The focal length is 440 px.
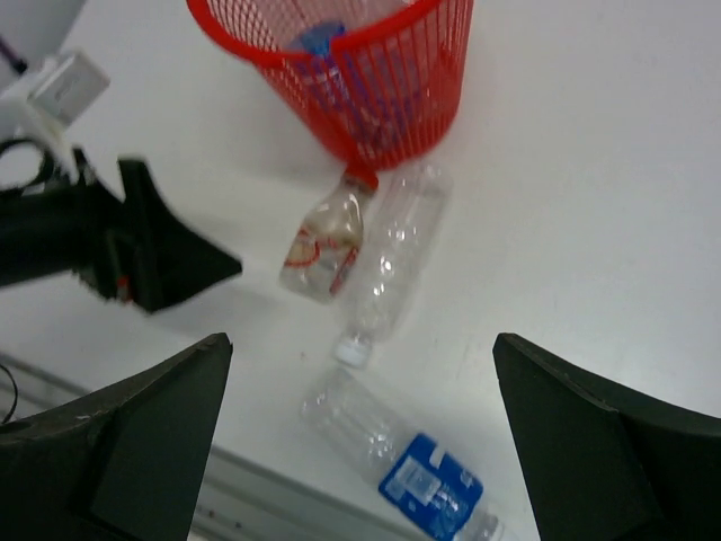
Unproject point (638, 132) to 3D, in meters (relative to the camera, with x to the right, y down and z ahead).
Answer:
(0.282, -0.146, 0.454)

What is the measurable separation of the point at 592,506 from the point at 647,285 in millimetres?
393

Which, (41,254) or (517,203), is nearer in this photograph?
(41,254)

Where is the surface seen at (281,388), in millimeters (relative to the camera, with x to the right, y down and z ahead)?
(-88, 119, 460)

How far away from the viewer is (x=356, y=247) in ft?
1.534

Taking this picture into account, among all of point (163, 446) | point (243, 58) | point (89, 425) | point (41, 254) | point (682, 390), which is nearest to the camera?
point (89, 425)

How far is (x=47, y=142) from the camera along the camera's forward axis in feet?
0.886

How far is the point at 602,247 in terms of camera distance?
1.407 ft

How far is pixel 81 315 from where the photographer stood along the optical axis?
54.1 centimetres

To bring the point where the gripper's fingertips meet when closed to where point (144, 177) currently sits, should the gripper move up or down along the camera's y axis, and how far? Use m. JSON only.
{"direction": "up", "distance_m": 0.083}

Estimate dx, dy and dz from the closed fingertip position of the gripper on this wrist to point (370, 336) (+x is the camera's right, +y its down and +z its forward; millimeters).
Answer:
(6, 41, 306)

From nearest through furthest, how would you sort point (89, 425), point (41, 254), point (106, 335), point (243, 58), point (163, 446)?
point (89, 425) → point (163, 446) → point (41, 254) → point (243, 58) → point (106, 335)

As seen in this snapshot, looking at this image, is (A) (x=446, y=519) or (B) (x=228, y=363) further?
(A) (x=446, y=519)

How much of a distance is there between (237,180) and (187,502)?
0.479 meters

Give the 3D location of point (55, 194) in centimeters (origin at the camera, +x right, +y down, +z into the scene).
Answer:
(-19.7, -5.0, 27.8)

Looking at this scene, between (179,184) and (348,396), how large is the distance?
0.346 m

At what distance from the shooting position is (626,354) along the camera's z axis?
39.8cm

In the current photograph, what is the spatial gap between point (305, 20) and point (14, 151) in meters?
0.512

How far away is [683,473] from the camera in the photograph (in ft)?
0.198

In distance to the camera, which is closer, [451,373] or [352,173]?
[451,373]

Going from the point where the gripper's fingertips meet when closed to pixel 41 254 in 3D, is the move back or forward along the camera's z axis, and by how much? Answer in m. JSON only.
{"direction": "forward", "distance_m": 0.123}

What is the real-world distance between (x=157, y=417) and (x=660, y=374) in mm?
426

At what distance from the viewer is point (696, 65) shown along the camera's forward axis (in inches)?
18.09

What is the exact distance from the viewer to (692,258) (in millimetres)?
409

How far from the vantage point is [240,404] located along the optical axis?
0.465 m

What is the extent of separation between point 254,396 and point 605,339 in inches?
13.78

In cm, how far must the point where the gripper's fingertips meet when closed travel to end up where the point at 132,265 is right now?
20.5
